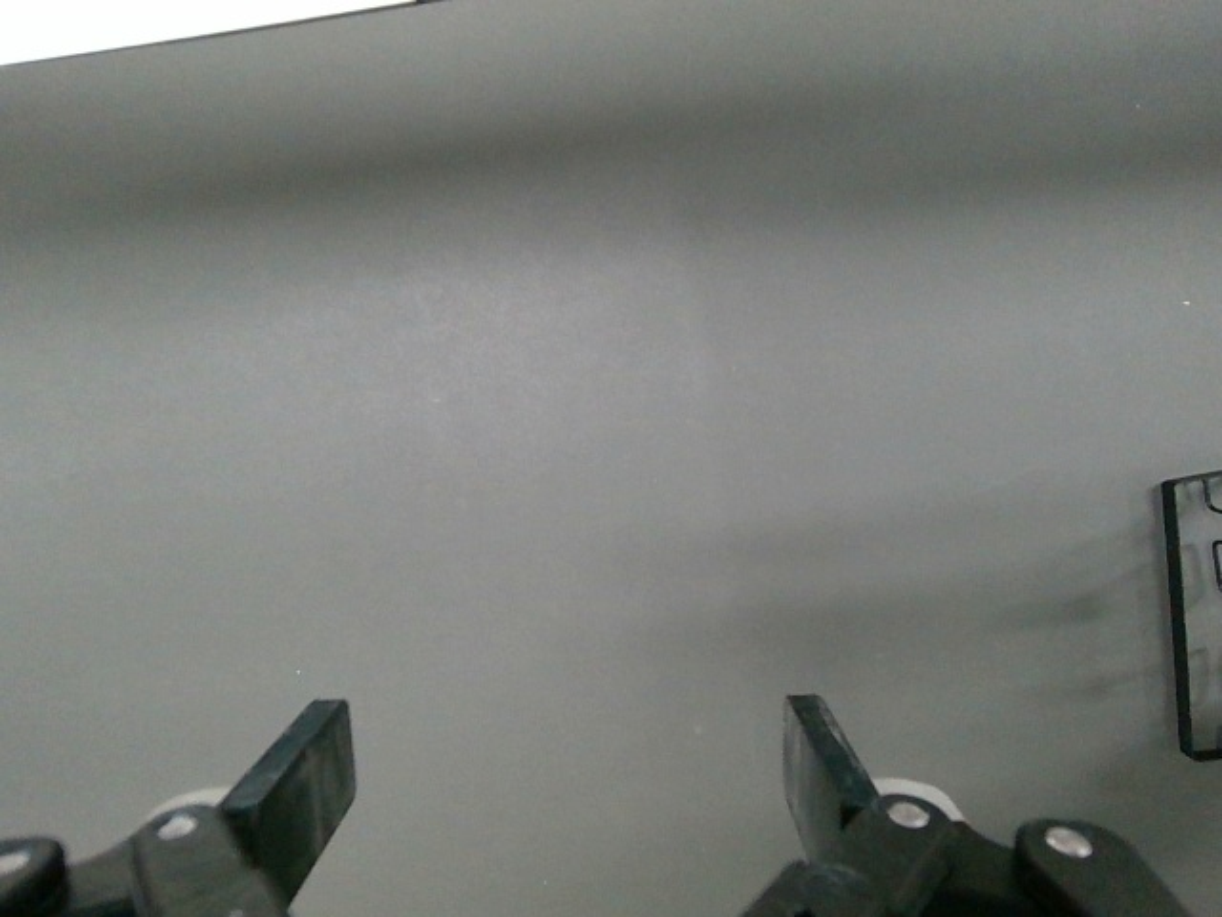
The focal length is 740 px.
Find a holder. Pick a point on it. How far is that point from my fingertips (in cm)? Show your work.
Where the fingertips would meet: pixel (570, 746), depth ≈ 16.4 cm
Holder: pixel (1194, 612), depth ≈ 57.7 cm
Ahead = object depth − fingertip depth = 57.7 − 16.4 = 41.3 cm
Right of the fingertips ≈ 46.4 cm
Down from the fingertips ≈ 5.2 cm
Straight-line distance = √(ahead² + right² + down²) = √(41.3² + 46.4² + 5.2²) = 62.3 cm
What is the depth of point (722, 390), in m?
0.57
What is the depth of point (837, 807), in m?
0.12
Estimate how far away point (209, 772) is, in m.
0.61
